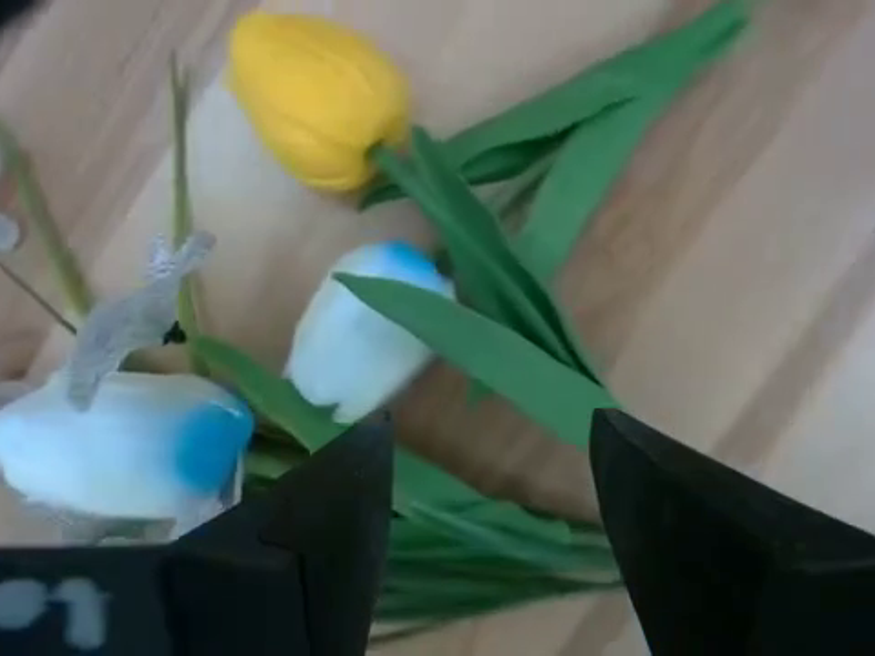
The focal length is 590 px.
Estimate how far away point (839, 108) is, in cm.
16.7
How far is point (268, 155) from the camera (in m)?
0.157
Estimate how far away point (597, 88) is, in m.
0.148
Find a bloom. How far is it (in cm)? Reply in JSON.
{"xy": [358, 356], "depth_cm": 12.9}
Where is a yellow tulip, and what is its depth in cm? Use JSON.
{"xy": [318, 84], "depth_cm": 12.8}
